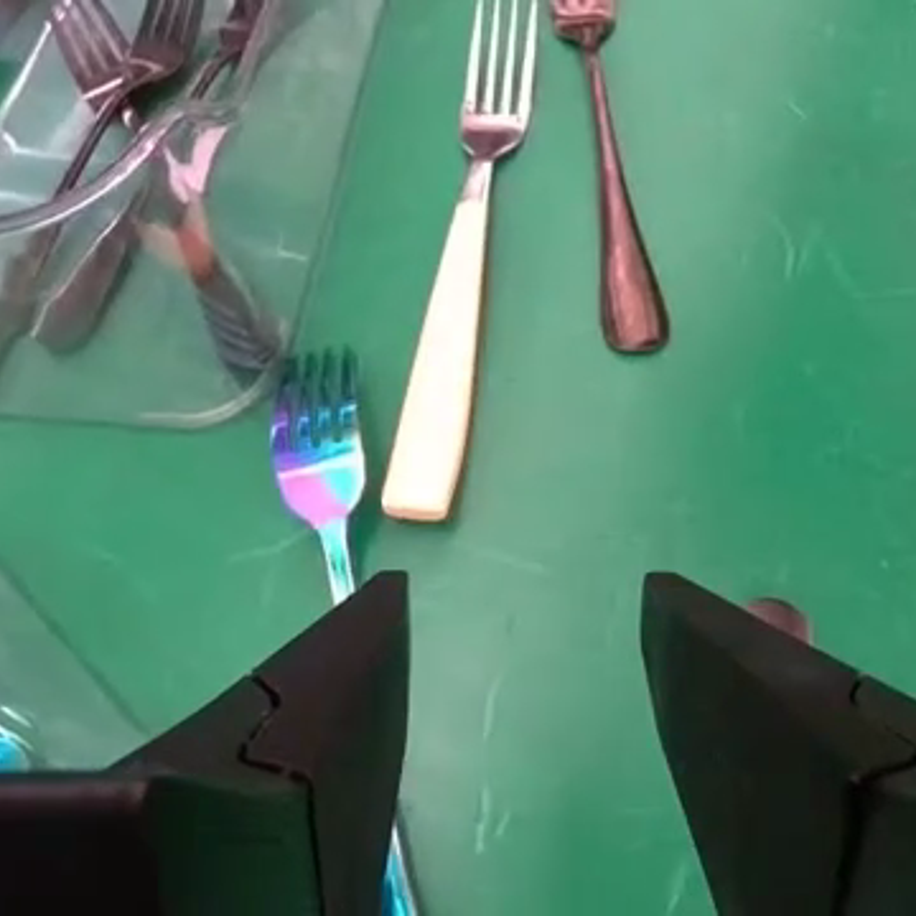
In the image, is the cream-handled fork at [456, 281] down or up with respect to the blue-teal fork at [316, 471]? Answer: Up.
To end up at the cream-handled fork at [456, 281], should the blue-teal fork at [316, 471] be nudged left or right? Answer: Right.
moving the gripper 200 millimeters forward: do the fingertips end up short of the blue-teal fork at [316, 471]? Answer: No.
